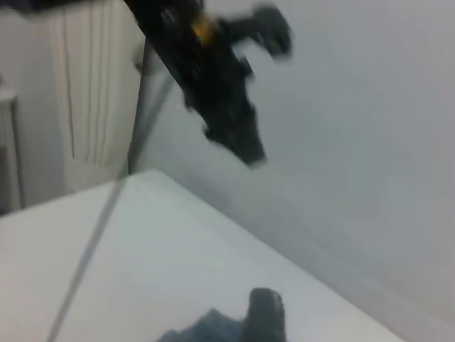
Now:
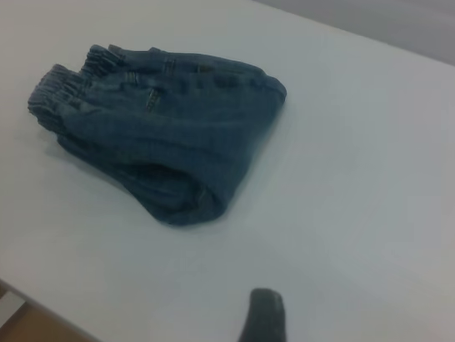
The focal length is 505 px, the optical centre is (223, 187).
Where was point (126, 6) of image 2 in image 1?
[233, 274]
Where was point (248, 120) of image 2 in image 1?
out of view
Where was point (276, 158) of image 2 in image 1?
out of view
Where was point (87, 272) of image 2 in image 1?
out of view
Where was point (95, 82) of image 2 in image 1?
out of view
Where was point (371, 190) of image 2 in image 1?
out of view
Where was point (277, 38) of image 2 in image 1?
[348, 336]
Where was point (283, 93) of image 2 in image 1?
out of view
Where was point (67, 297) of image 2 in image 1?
out of view
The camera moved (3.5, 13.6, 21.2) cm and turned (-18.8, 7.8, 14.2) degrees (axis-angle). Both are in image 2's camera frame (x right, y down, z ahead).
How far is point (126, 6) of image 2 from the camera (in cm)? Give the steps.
Same point in image 1: (233, 274)
Lens distortion: small
Without the rotation = (233, 274) rotated by (18.8, -7.8, -14.2) degrees = (165, 112)
Parallax in y = 112 - 6 = 106 px
Pixels from centre = 112 - 187 = -75 px
Depth = (focal length * move down - pixels from centre * move ahead) / parallax = (505 * 13.6 - (-75) * 21.2) / 106 = (6868 - (-1590)) / 106 = 8458 / 106 = 79.8 cm
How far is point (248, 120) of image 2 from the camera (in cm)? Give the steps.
Same point in image 1: out of view, so can't triangulate
Estimated depth: about 60.9 cm
